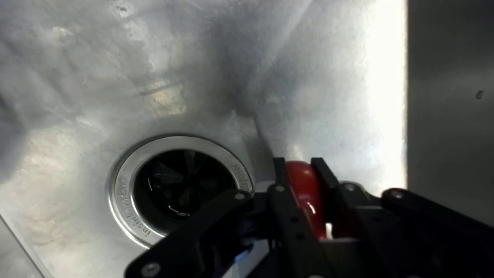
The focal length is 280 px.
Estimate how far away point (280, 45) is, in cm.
18.8
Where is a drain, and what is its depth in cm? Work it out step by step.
Position in the image: (179, 170)
Endpoints: (113, 212), (228, 152)
Span in the image = √((228 - 113)² + (212 - 152)²) = 130 px
Physical span ≈ 11.0 cm
Distance from the camera = focal length × physical span / span in the image = 280 × 11.0 / 130 = 23.7 cm
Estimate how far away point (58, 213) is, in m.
0.228
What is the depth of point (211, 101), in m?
0.201
